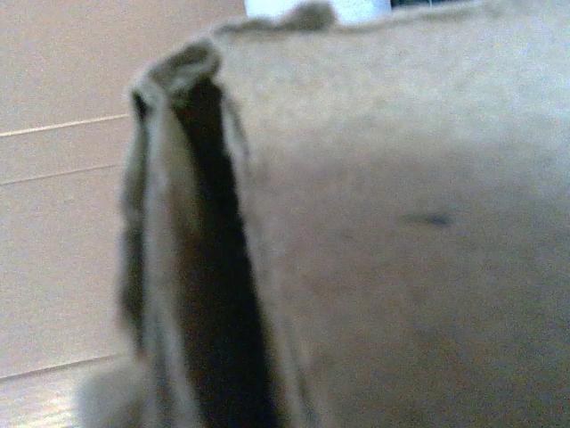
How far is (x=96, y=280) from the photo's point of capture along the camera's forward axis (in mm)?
294

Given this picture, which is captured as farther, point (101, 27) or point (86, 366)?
point (101, 27)

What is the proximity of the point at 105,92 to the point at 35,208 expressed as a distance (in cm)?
12.2

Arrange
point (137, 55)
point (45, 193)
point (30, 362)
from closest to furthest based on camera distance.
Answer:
point (30, 362)
point (45, 193)
point (137, 55)

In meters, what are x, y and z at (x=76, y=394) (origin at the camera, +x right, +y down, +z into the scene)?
(-0.163, 0.143, 0.277)

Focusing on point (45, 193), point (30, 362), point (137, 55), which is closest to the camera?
point (30, 362)

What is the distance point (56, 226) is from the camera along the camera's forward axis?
0.301 m

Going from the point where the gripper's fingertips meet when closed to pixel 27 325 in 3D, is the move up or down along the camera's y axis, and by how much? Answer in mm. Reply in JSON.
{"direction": "down", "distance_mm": 56}

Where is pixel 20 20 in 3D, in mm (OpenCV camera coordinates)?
(-249, -187, 334)

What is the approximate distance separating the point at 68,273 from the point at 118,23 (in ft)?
0.792

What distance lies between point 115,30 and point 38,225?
198 mm

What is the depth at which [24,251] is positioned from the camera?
29.6 cm

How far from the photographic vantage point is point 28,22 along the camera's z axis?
33.3cm

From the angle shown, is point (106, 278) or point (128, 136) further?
point (128, 136)

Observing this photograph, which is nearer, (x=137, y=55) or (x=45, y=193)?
(x=45, y=193)

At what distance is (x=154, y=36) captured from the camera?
33.8 centimetres

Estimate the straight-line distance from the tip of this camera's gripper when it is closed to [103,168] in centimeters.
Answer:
28.1

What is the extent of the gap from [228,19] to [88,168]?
197 millimetres

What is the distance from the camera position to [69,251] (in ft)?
0.975

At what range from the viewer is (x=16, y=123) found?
31.5 cm

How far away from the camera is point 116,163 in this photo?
0.313 meters

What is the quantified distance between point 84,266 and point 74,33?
0.224 metres

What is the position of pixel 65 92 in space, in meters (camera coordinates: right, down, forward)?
(-0.200, -0.114, 0.322)

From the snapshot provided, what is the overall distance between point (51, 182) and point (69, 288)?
0.096 meters

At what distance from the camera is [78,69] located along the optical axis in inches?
12.88

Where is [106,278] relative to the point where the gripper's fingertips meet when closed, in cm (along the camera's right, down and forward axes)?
(-14.8, 1.9, 20.2)
